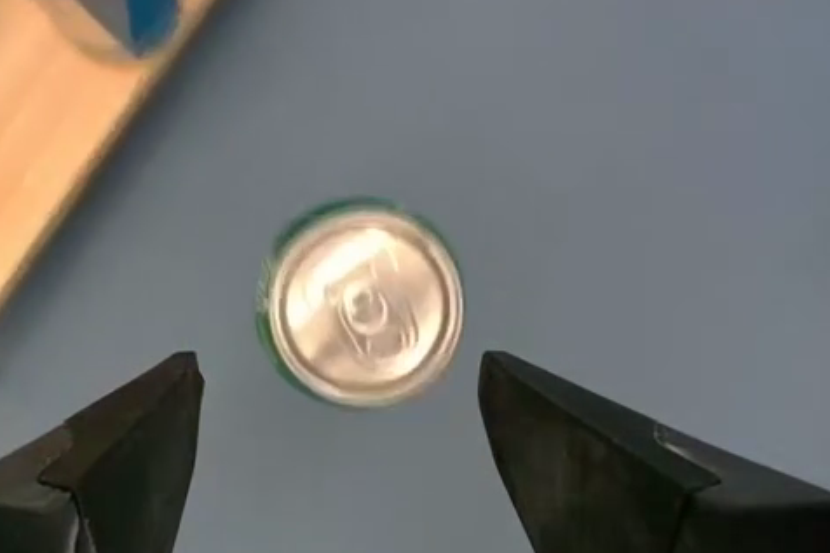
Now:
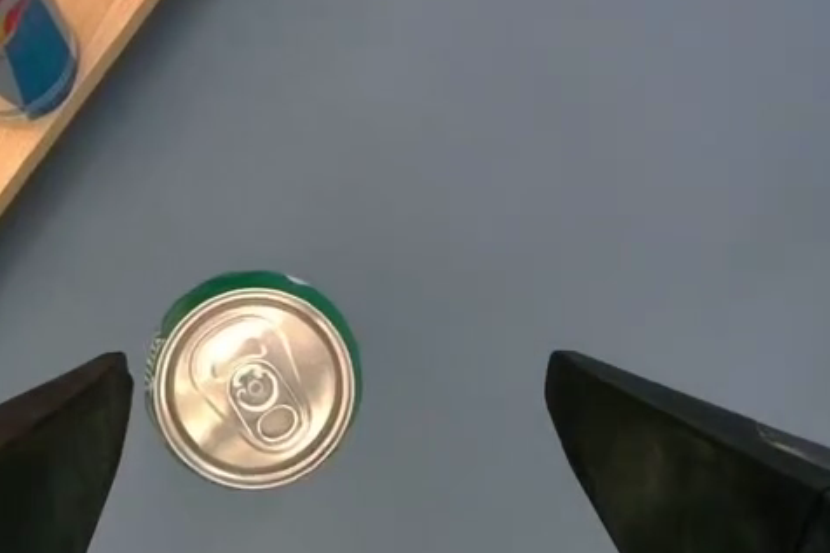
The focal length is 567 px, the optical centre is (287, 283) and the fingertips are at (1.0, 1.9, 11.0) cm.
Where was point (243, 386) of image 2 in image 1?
[355, 307]
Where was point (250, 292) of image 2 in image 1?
[361, 218]
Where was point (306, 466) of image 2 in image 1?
[413, 382]
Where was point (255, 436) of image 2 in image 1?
[365, 356]
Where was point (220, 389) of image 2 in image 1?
[332, 310]
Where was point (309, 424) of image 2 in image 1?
[416, 345]
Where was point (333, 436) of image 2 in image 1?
[442, 354]
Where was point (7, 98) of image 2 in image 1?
[116, 35]
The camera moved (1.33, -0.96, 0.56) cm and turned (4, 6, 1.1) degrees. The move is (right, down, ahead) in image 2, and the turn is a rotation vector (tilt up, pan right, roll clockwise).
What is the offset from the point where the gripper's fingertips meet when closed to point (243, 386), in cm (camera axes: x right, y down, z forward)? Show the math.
Same point in image 1: (355, 307)
Lens distortion: small
Corrected for the turn = (355, 307) rotated by (-4, -6, -1.1) degrees = (296, 346)
Shift in x = 296 − 243 = 53 px
Pixels from centre = 296 − 287 = 9 px
Depth = (focal length × move right − pixels from centre × move ahead) ÷ shift = (567 × 1.33 − 9 × 0.56) ÷ 53 = (754.11 − 5.04) ÷ 53 = 749.07 ÷ 53 = 14.1 cm
Right of the camera = (x − centre x) × depth ÷ focal length = (243 − 287) × 14.1 ÷ 567 = -1.1 cm
Down from the camera = (y − centre y) × depth ÷ focal length = (386 − 283) × 14.1 ÷ 567 = 2.6 cm
From the fingertips = (right, down, depth) − fingertips = (-1.1, 2.6, 14.1) − (1.0, 1.9, 11.0) = (-2.1, 0.7, 3.1) cm
Would closing now pinch that exact spot? no
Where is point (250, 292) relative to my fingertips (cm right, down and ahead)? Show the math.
Same point in image 1: (361, 218)
Lens distortion: small
Corrected for the turn = (361, 218) rotated by (-4, -6, -1.1) degrees = (300, 257)
Shift in x = 300 − 250 = 50 px
Pixels from centre = 300 − 287 = 13 px
Depth = (focal length × move right − pixels from centre × move ahead) ÷ shift = (567 × 1.33 − 13 × 0.56) ÷ 50 = (754.11 − 7.28) ÷ 50 = 746.83 ÷ 50 = 14.9 cm
Right of the camera = (x − centre x) × depth ÷ focal length = (250 − 287) × 14.9 ÷ 567 = -1.0 cm
Down from the camera = (y − centre y) × depth ÷ focal length = (292 − 283) × 14.9 ÷ 567 = 0.2 cm
From the fingertips = (right, down, depth) − fingertips = (-1.0, 0.2, 14.9) − (1.0, 1.9, 11.0) = (-2.0, -1.7, 3.9) cm
Would closing now pinch that exact spot? no
